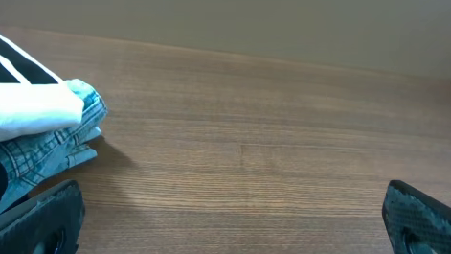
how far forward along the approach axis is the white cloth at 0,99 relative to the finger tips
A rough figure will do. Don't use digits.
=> nine centimetres
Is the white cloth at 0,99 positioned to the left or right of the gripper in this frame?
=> left
